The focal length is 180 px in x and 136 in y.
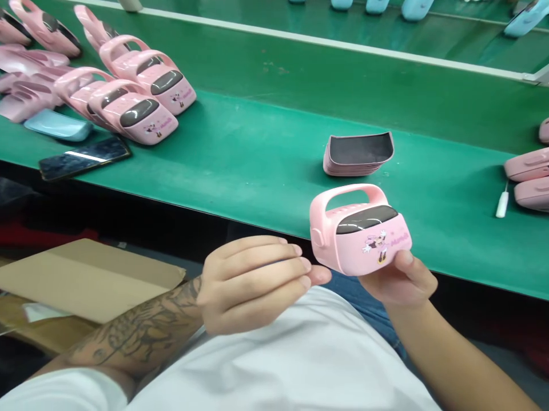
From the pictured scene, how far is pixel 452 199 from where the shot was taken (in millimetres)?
334

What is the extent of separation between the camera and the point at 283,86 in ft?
1.564

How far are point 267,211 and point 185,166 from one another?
0.218 metres

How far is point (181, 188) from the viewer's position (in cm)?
37.8

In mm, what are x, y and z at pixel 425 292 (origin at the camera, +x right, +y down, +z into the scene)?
(159, 121, 176)

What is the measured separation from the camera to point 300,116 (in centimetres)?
43.3

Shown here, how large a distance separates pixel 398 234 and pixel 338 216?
0.225 ft

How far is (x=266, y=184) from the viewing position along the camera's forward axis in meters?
0.367

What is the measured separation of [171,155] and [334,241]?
0.414 metres

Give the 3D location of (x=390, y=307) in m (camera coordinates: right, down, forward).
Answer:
(0.147, 0.171, 0.214)

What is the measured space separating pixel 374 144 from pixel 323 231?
248 mm

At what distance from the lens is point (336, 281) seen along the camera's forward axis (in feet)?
1.347

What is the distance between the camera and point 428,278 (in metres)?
0.171

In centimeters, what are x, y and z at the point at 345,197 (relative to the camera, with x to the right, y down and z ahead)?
(13.2, -1.9, 32.3)

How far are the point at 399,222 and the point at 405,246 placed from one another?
3.4cm

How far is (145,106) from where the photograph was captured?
359 millimetres

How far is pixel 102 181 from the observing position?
39.7 centimetres

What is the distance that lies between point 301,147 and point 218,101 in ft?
0.898
